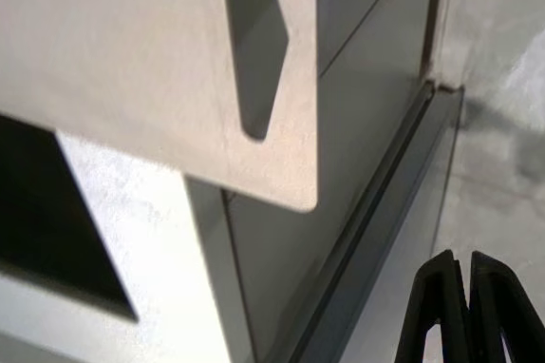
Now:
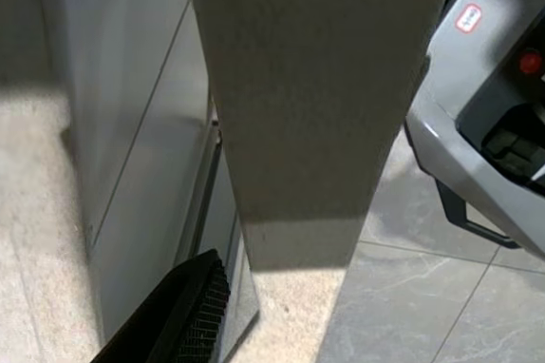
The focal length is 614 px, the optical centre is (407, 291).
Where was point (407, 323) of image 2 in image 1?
out of view
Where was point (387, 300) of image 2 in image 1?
out of view
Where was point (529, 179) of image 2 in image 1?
out of view
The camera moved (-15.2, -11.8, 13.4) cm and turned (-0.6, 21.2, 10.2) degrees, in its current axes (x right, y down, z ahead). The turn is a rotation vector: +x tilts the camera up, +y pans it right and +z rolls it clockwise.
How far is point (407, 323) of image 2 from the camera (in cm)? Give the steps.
Match in image 1: out of view, so can't triangulate
Depth ≈ 148.0 cm
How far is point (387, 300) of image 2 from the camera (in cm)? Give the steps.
Match in image 1: out of view, so can't triangulate
Depth ≈ 141.2 cm
